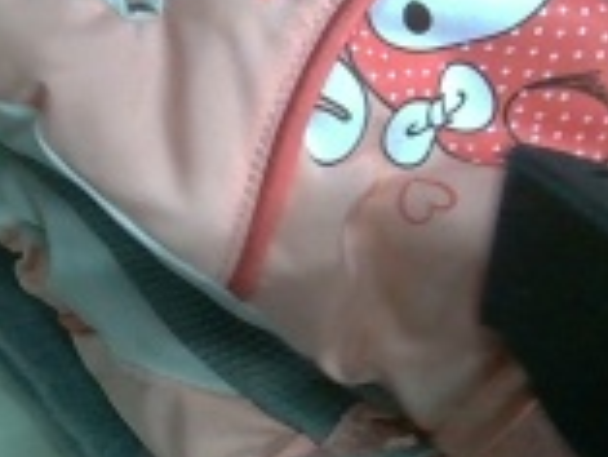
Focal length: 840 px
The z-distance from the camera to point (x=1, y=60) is 10.5 cm.
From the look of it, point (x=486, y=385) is 10.0 cm from the camera.
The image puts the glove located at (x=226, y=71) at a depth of 10.5 cm.
